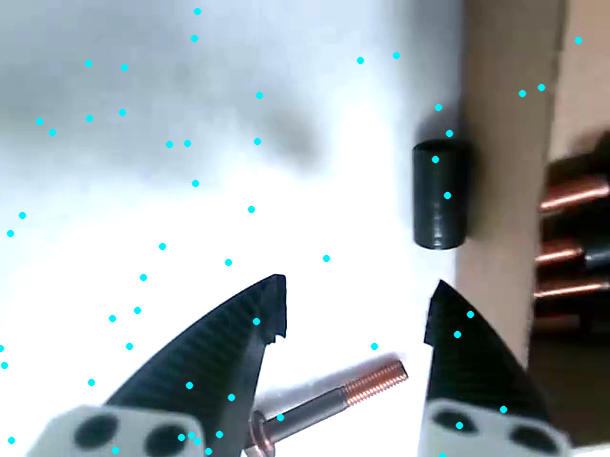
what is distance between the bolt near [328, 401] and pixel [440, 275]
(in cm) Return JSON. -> {"answer_cm": 7.1}
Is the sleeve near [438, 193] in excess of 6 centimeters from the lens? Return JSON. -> {"answer": true}
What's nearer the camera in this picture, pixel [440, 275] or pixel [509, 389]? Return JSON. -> {"answer": "pixel [509, 389]"}
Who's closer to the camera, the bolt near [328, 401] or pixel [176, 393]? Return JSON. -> {"answer": "pixel [176, 393]"}
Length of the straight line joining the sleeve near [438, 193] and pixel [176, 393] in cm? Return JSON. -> {"answer_cm": 10.1}
